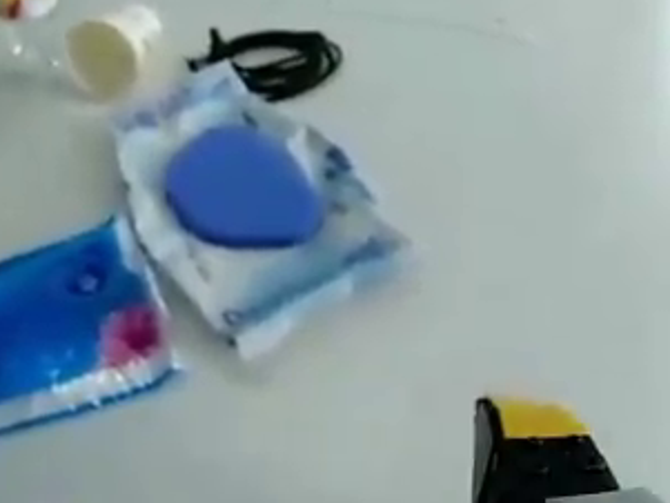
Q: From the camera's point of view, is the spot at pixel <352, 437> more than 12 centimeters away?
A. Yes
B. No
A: A
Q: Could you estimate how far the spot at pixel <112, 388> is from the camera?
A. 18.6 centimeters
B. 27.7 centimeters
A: A
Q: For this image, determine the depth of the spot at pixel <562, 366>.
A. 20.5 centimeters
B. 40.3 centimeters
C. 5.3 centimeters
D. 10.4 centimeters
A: A
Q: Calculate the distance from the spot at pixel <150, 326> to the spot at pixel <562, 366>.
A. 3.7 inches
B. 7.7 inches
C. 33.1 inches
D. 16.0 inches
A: B
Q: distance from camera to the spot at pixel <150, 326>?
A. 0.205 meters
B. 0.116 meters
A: A
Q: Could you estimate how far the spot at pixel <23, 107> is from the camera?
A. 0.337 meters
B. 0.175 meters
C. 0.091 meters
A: A
